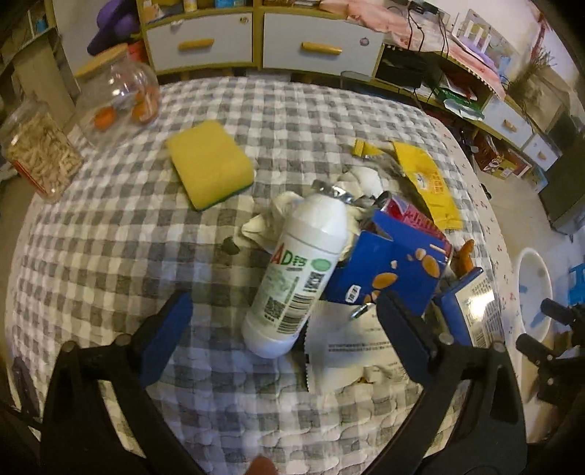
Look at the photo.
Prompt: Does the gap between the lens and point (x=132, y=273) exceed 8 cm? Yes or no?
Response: Yes

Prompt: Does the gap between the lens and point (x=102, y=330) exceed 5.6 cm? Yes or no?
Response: Yes

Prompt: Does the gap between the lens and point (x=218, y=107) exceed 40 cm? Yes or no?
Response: No

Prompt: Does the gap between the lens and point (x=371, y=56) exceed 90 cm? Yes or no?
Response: No

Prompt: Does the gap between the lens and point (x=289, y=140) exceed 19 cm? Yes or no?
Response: Yes

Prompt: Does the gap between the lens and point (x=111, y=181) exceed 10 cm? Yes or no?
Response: Yes

